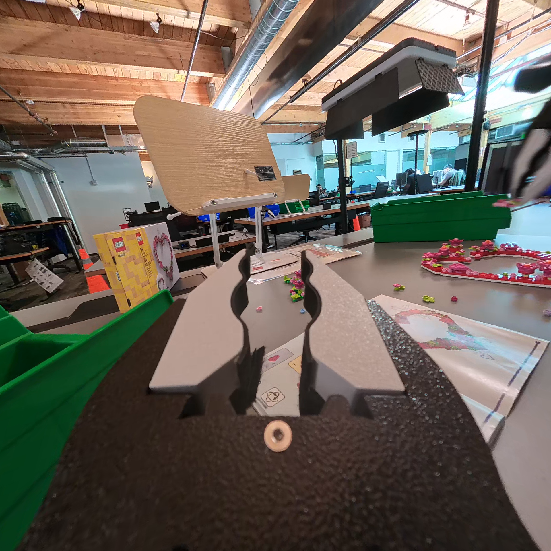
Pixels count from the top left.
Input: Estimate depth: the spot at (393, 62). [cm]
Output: 50.2 cm.
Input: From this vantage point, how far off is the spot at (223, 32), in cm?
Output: 354.0 cm.
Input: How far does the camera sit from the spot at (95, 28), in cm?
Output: 315.8 cm.
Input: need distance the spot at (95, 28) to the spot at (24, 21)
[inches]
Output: 29.7 in.
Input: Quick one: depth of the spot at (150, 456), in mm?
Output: 47 mm.
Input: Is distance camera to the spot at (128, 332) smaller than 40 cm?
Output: Yes.
